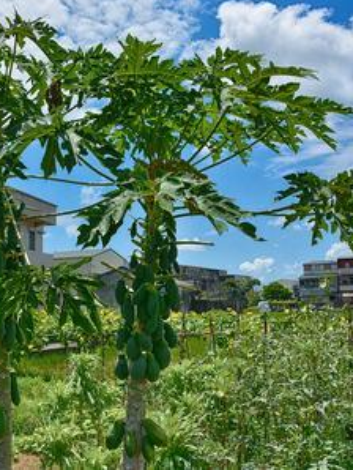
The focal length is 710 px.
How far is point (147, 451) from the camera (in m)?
2.406
